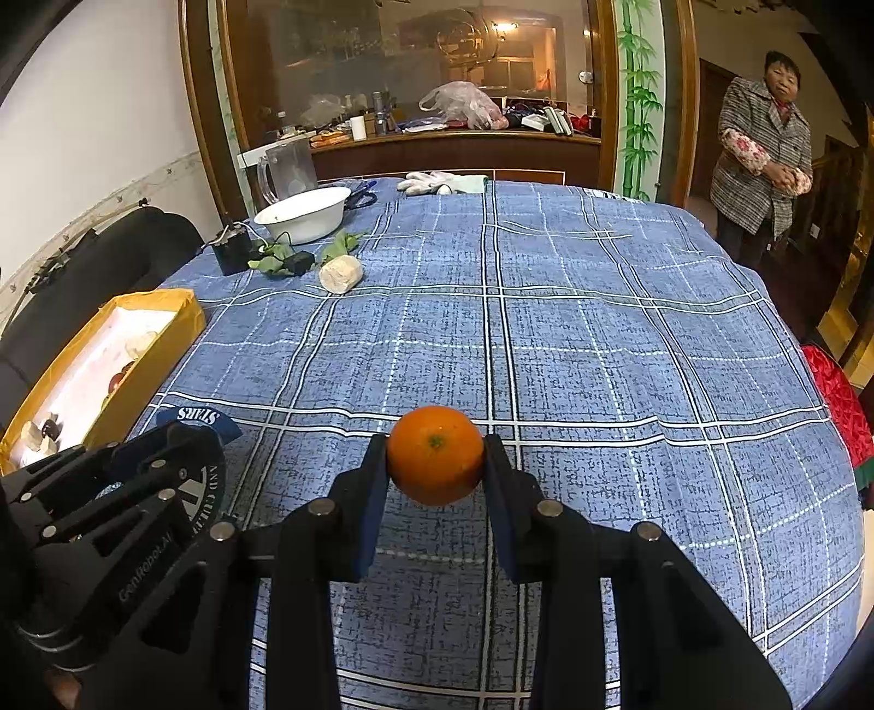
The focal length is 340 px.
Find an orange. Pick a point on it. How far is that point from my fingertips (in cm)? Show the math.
Where the fingertips would meet: pixel (435, 453), depth ~ 12.9 cm
Orange: pixel (435, 447), depth ~ 9.5 cm
Forward = object depth - fingertip depth = 9.5 - 12.9 = -3.4 cm
Right of the fingertips ~ 0.0 cm
Down from the fingertips ~ -1.1 cm
Distance = sqrt(forward**2 + right**2 + down**2) = sqrt((-3.4)**2 + 0.0**2 + (-1.1)**2) = 3.6 cm
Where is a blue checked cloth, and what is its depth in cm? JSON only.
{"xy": [635, 368], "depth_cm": 20.8}
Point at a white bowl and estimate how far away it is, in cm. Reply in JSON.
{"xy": [307, 215], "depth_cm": 37.5}
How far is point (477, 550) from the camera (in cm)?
13.9
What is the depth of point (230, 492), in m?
0.167
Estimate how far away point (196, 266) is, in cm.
42.2
